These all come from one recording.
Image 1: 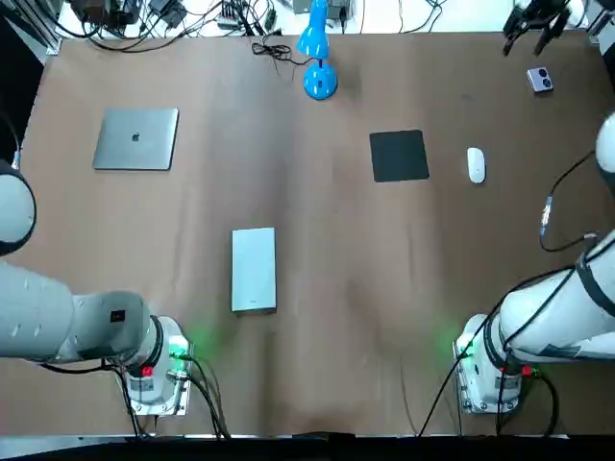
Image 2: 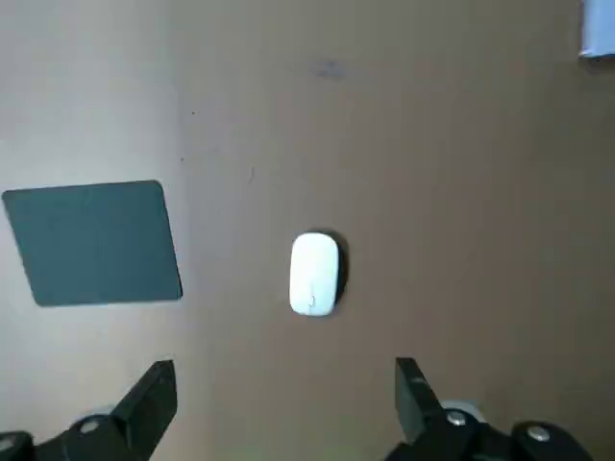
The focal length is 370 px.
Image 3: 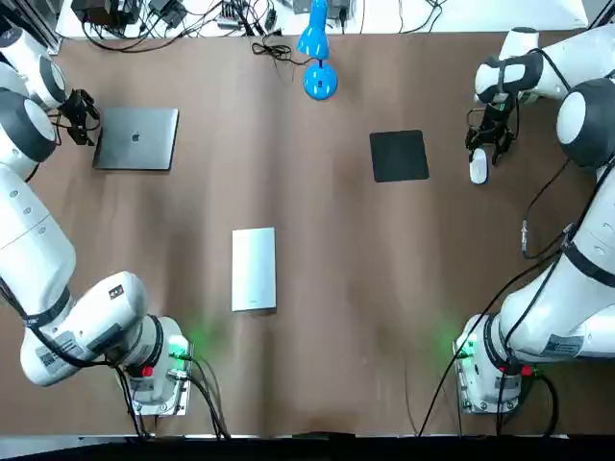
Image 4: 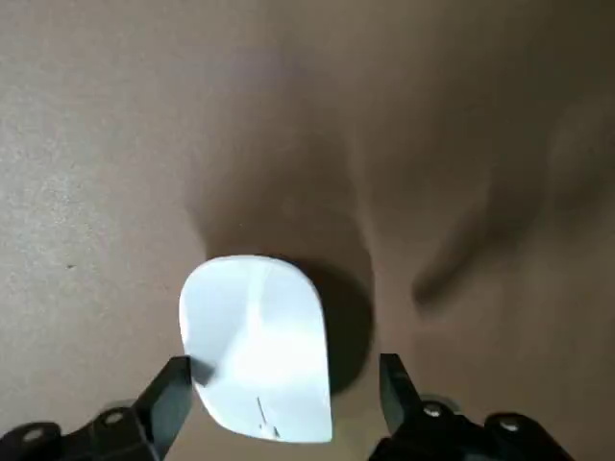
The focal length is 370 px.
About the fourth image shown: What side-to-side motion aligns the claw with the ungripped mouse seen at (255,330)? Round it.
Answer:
Left by 1 cm.
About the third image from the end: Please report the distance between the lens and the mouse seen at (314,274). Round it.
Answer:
46 cm.
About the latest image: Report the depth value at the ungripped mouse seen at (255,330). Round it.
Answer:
14 cm.
